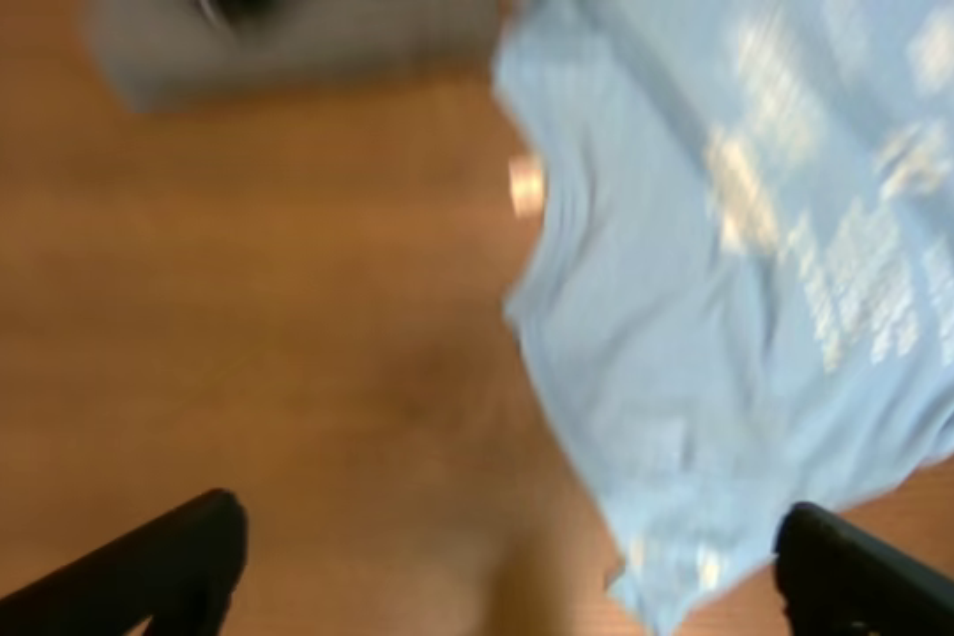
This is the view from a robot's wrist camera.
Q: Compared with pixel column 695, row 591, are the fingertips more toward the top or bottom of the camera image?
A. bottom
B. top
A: B. top
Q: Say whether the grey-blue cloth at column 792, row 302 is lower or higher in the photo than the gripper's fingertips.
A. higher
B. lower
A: A. higher
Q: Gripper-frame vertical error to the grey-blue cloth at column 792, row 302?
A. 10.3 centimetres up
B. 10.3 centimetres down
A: B. 10.3 centimetres down
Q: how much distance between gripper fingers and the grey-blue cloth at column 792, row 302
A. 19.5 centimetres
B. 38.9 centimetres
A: B. 38.9 centimetres
